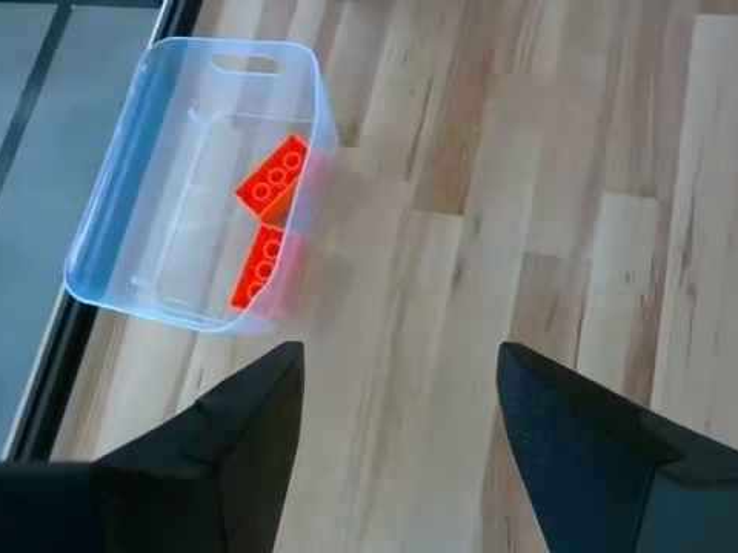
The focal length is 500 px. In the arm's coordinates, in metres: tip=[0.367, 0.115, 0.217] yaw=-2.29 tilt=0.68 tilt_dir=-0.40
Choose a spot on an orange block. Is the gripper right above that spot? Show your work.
Orange block: at (265, 191)
Where the gripper would land: (467, 408)
Offset right in the picture ≈ -0.136 m
Offset up in the picture ≈ 0.157 m
Picture right, in the arm's axes = (cos(yaw), sin(yaw)) = (cos(-2.29), sin(-2.29)) = (-0.659, -0.752)
Picture up, in the arm's axes = (-sin(yaw), cos(yaw)) = (0.752, -0.659)
Move = offset right × picture right + offset up × picture up = -0.136 × (-0.659, -0.752) + 0.157 × (0.752, -0.659) = (0.208, -0.001) m
Target = tip + move = (0.367, 0.115) + (0.208, -0.001) = (0.575, 0.114) m
Distance to move = √(0.208² + (-0.001)²) = 0.208 m
Lined up (within 0.02 m)? 0.208 ≥ 0.02, so no
